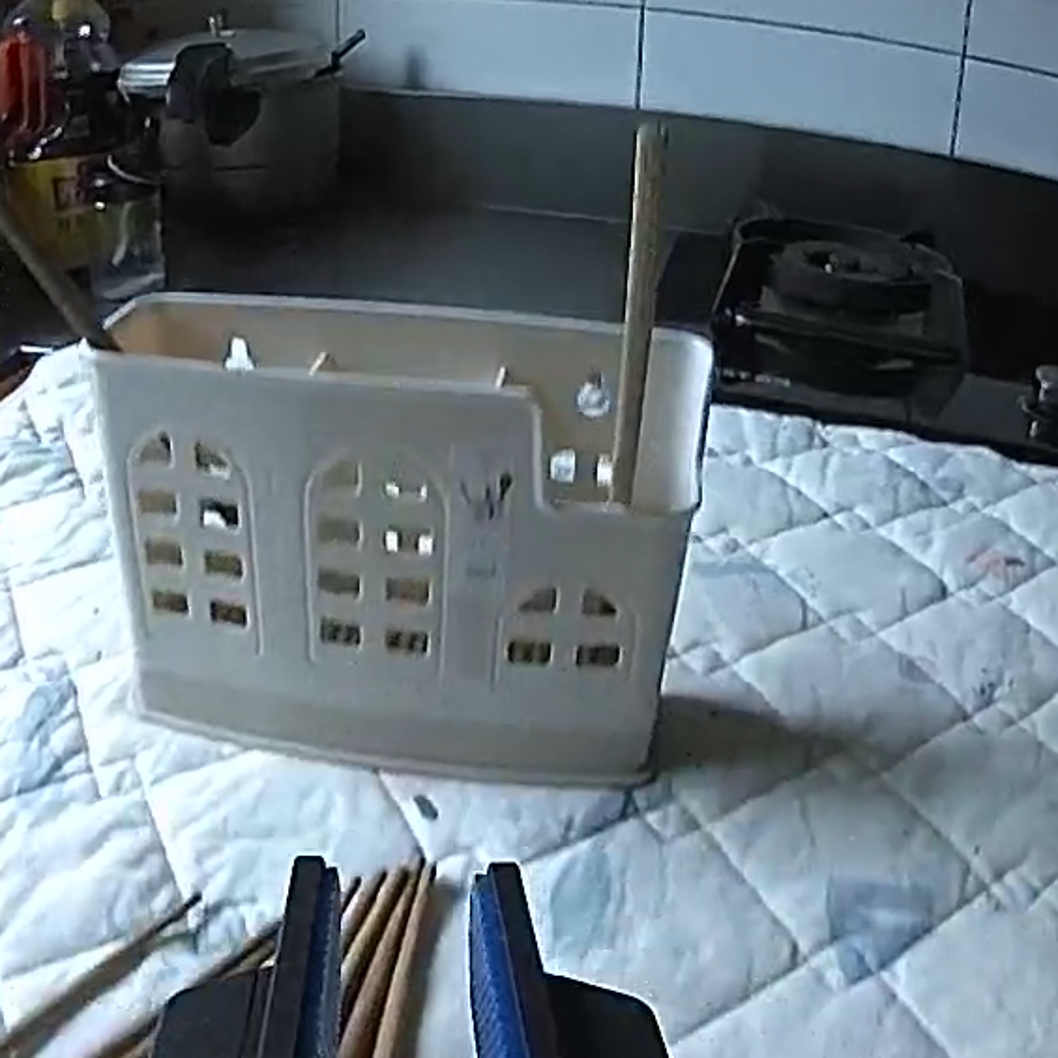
What's farther from the viewpoint: the gas stove at <856, 326> or the quilted cloth?
The gas stove
width of the white slotted plastic caddy?
Around 18.2 cm
What is the distance between the camera and the white slotted plastic caddy?
Around 35.1 cm
